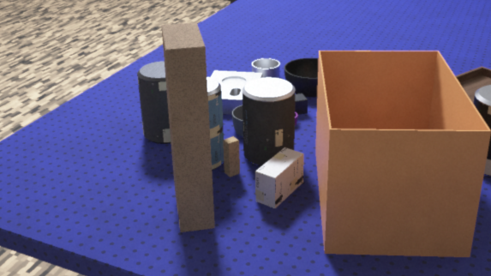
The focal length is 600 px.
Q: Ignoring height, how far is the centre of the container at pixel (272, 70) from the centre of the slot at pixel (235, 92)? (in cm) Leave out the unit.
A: 13.9
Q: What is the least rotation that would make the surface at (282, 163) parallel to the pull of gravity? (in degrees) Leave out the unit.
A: 90
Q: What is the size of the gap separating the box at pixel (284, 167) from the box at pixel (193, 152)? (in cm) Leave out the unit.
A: 5.9
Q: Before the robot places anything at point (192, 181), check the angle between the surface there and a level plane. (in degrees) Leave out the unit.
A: 90
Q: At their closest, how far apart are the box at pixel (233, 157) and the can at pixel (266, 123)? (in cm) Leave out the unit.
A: 2.5
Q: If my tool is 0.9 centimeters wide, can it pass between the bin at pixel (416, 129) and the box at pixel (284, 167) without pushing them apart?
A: yes
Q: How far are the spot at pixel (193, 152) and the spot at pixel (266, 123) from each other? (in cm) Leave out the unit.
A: 16.6
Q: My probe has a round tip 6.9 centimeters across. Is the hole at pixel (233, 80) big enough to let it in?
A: no
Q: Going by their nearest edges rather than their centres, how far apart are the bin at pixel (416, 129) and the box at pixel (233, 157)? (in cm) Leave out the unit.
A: 10.7
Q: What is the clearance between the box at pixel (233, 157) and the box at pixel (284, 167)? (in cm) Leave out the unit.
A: 5.5
